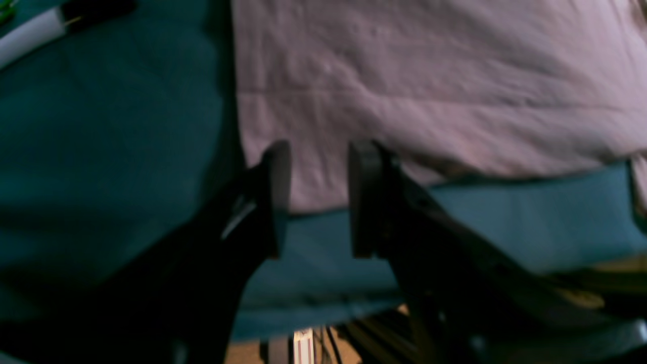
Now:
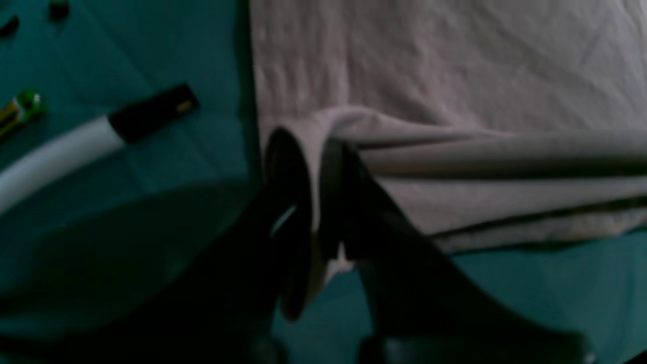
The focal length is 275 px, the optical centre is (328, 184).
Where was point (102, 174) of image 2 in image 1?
[39, 60]
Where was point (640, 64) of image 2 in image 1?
[508, 31]
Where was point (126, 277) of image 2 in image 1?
[59, 154]
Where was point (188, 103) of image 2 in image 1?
[129, 7]
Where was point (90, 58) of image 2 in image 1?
out of view
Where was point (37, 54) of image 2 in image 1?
out of view
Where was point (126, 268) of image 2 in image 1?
[59, 146]
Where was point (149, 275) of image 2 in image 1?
[83, 153]
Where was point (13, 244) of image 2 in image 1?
out of view
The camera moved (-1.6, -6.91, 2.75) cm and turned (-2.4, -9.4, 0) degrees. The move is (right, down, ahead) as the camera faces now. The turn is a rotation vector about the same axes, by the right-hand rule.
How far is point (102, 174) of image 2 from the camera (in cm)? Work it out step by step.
Same point in image 1: (39, 60)
Lens distortion: too large to triangulate
Depth by eye: about 14.0 cm
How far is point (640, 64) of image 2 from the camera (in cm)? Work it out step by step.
Same point in image 1: (508, 31)
Lens distortion: too large to triangulate
Depth by eye: about 19.5 cm
